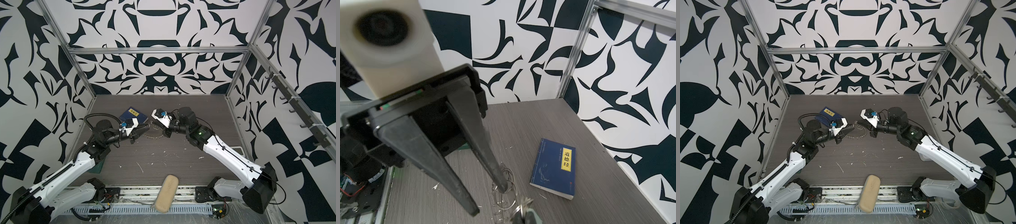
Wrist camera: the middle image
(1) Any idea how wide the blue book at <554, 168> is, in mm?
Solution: Roughly 131 mm.
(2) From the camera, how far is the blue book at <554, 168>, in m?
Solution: Looks like 0.488 m.
